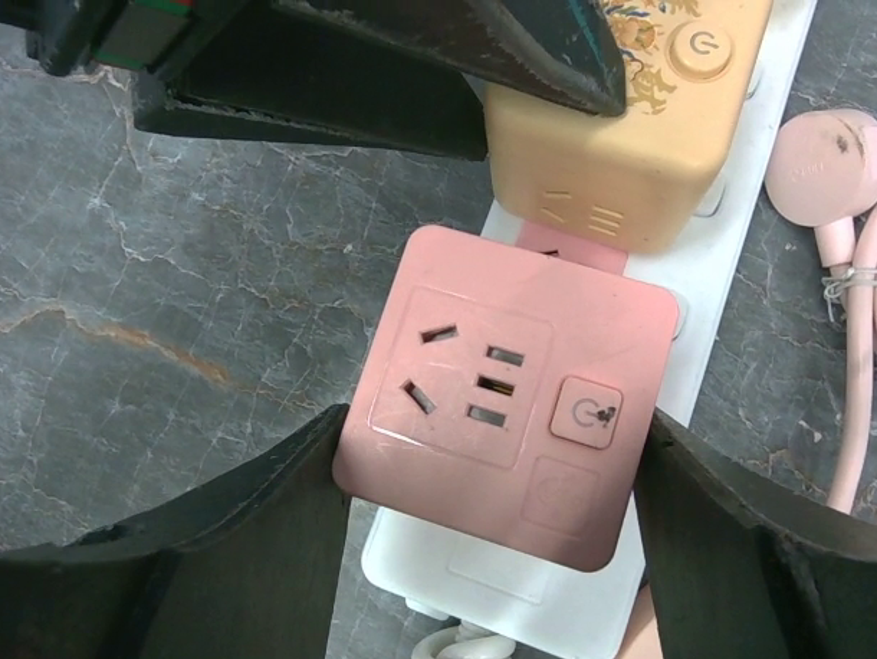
The span of the pink charger from edge to edge is 59 mm.
In the real scene, the white power strip seen at (547, 605) and the pink charger seen at (505, 399) are separated by 80 mm, point to point.
In the comparison between the white power strip and the pink charger, the closer to the camera is the pink charger.
